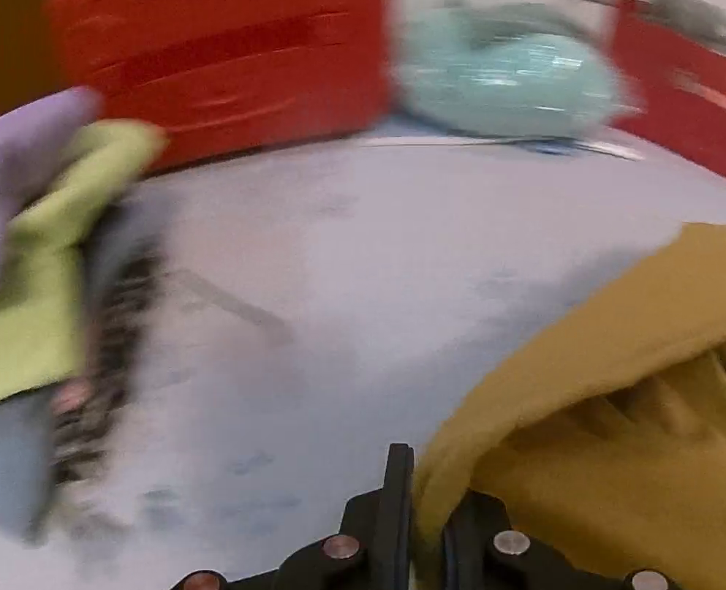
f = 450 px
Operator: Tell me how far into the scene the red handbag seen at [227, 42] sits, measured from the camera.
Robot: 315 millimetres
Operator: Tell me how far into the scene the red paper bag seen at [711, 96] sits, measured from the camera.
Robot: 340 millimetres
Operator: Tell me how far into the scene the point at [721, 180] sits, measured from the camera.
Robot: 393 millimetres
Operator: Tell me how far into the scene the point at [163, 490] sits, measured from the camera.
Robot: 229 millimetres
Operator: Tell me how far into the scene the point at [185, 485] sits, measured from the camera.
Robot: 230 millimetres
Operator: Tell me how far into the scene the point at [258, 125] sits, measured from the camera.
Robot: 388 millimetres
